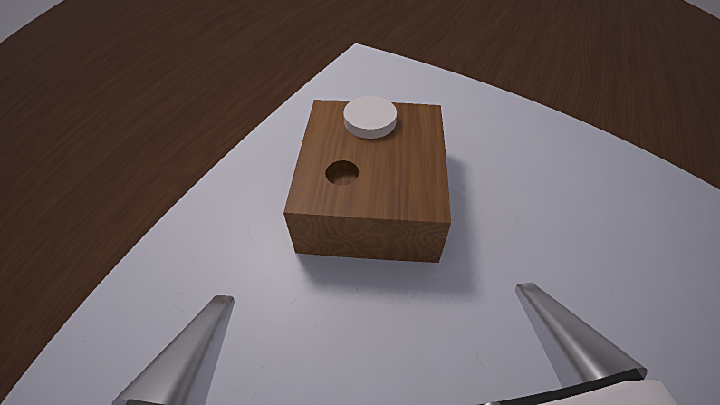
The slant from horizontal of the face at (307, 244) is 90°.
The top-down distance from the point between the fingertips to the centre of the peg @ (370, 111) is 214 millimeters.
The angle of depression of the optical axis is 52°.
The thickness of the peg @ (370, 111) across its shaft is 46 millimeters.
